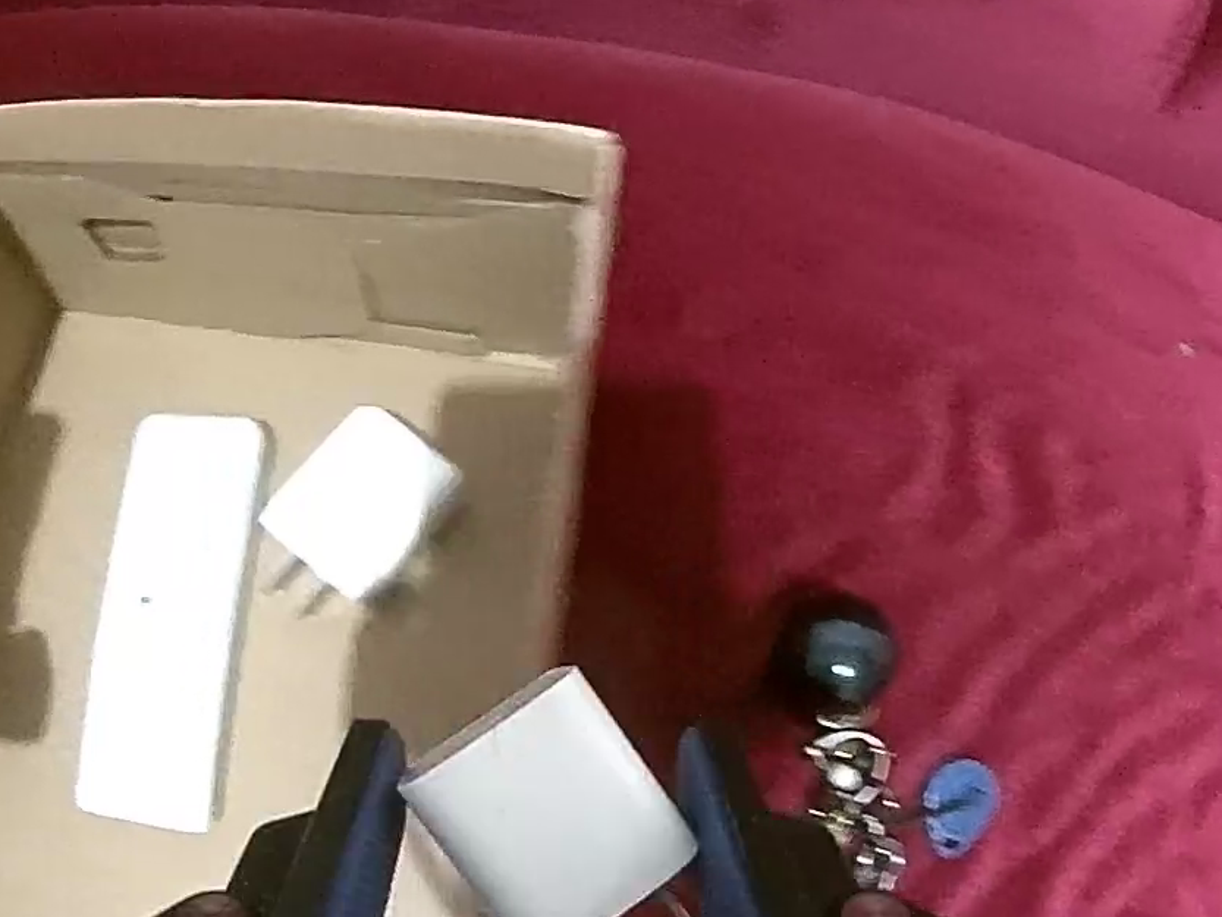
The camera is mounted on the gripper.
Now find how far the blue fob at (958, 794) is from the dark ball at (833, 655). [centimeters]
about 7.9 centimeters
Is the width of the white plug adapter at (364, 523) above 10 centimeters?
no
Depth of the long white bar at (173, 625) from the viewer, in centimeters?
about 26.0 centimeters
